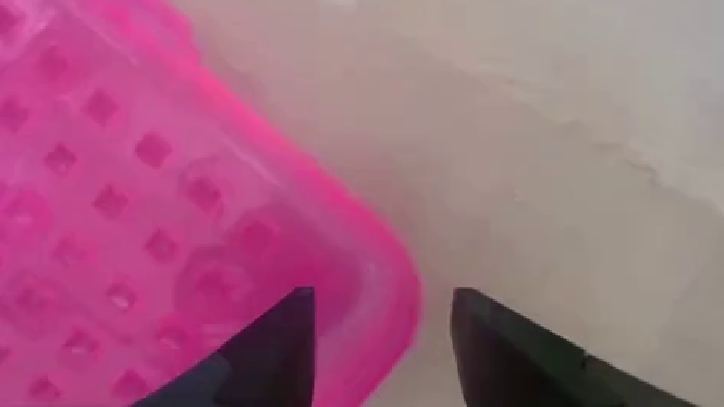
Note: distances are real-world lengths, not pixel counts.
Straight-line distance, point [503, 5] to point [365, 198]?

They're about 59 mm apart.

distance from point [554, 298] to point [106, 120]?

~121 mm

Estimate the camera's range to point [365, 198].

The camera is 128 mm from point [365, 198].

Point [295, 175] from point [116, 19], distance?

Around 60 mm, point to point.

